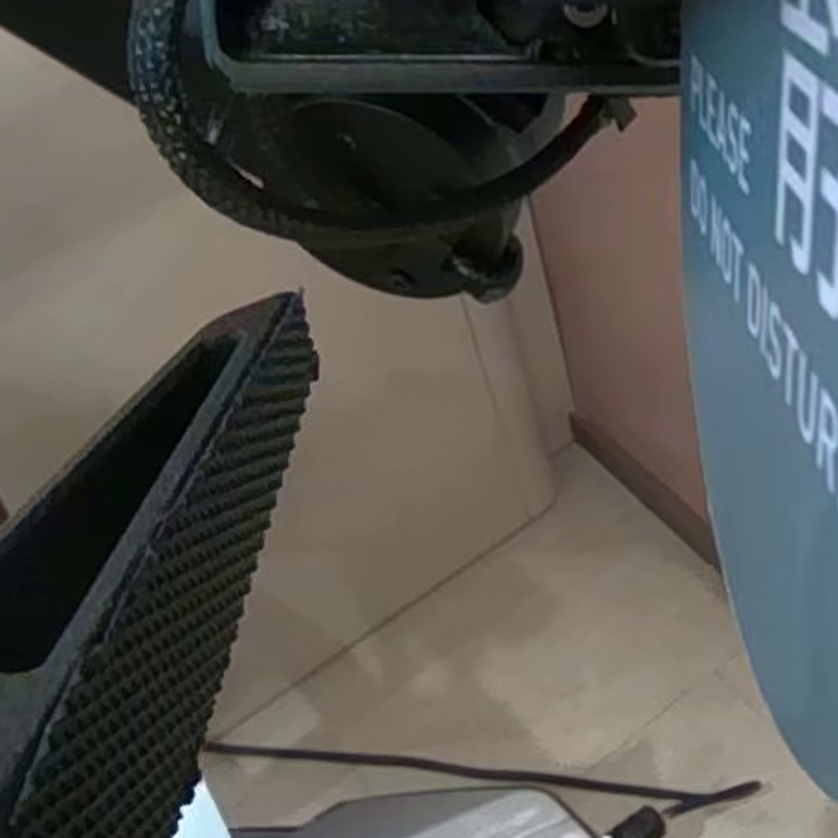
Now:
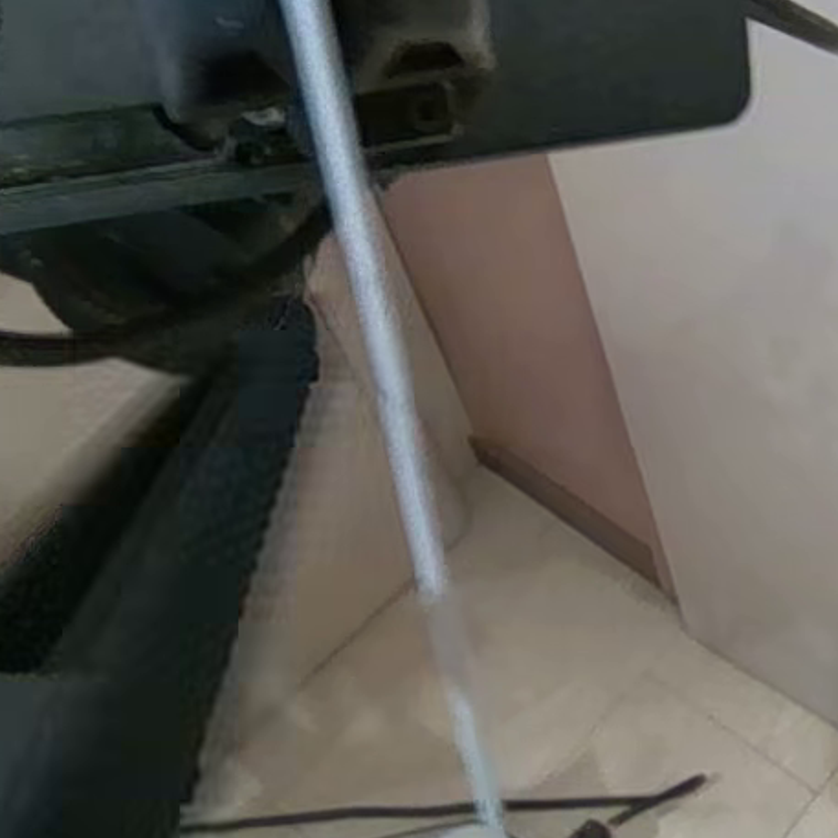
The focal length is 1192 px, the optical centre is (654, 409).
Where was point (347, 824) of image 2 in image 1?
[402, 772]
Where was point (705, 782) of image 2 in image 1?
[758, 788]
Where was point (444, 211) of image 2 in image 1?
[587, 190]
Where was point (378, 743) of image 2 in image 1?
[440, 698]
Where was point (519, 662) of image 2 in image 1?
[589, 642]
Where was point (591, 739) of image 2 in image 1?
[650, 729]
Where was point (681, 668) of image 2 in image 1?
[747, 673]
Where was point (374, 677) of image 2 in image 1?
[445, 634]
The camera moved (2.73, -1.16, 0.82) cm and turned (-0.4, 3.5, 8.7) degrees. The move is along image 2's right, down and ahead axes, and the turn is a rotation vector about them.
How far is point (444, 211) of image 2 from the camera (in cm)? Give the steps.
Same point in image 1: (587, 190)
Lens distortion: small
Without the rotation = (587, 190) rotated by (0.4, -3.5, -8.7) degrees = (480, 198)
Parallax in x = 480 - 444 = 36 px
Pixels from centre = 480 - 654 = -174 px
Depth = (focal length · move right - pixels from centre · move ahead) / parallax = (1192 · 2.73 - (-174) · 0.82) / 36 = (3254.16 - (-142.68)) / 36 = 3396.84 / 36 = 94.4 cm
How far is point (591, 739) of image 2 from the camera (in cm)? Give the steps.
Same point in image 1: (650, 729)
Lens distortion: small
Without the rotation = (650, 729) rotated by (0.4, -3.5, -8.7) degrees = (625, 723)
Parallax in x = 625 - 591 = 34 px
Pixels from centre = 625 - 654 = -29 px
Depth = (focal length · move right - pixels from centre · move ahead) / parallax = (1192 · 2.73 - (-29) · 0.82) / 34 = (3254.16 - (-23.78)) / 34 = 3277.94 / 34 = 96.4 cm
